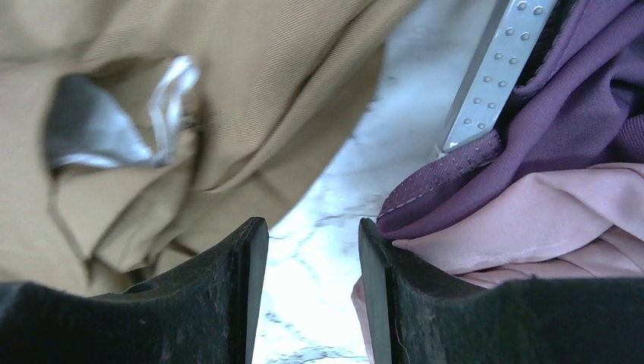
Relative to the camera, is point (103, 184) nearer than point (304, 317)? (Y/N) -> Y
Relative to the camera, is point (404, 275) nearer than point (456, 221)? (Y/N) -> Y
Relative to the camera, is point (598, 197) nearer than point (175, 89)? (Y/N) -> Y
Estimate, in the real 3D scene, the distance from point (456, 221) to point (528, 257). Use mm. -> 29 mm
Say how far point (175, 89) is from point (598, 197). Use mm. -> 175 mm
Estimate depth: point (528, 257). Use mm. -> 123 mm
